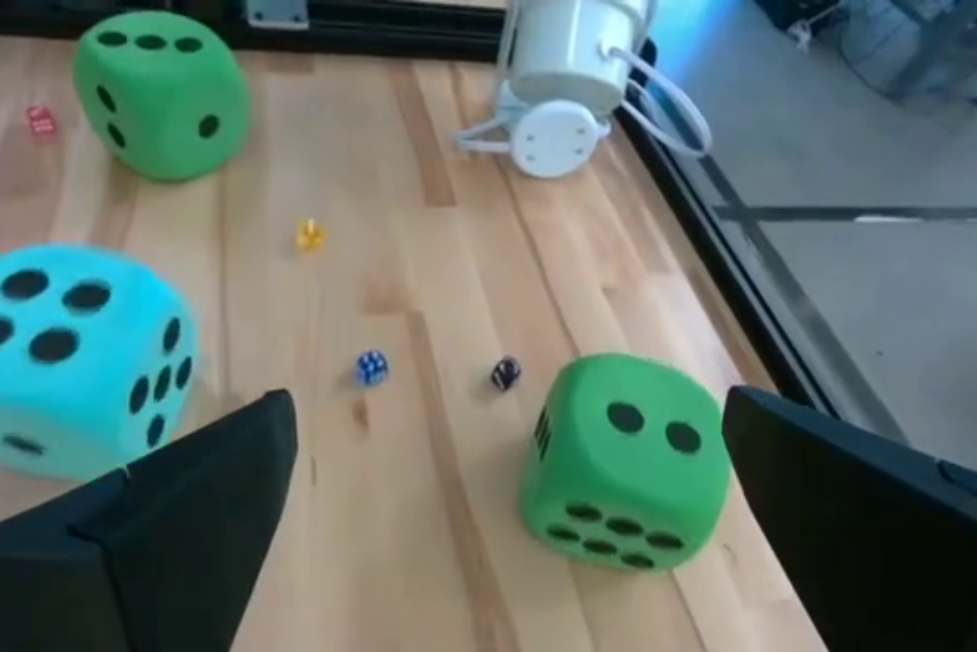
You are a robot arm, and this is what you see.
How far apart are the fingertips and the tiny blue die at pixel (371, 361)? Answer: Estimated at 9.2 inches.
For the gripper to line up with the bright green die at pixel (628, 464), what vertical move in the end effector's frame is needed? Answer: Nudge it 3.4 inches down.
So is the bright green die at pixel (628, 464) left of the fingers, or right of them? Answer: Right, no doubt.
How far must the end effector move forward until its tips are level with the bright green die at pixel (628, 464)? Answer: That'd be 4.6 inches.
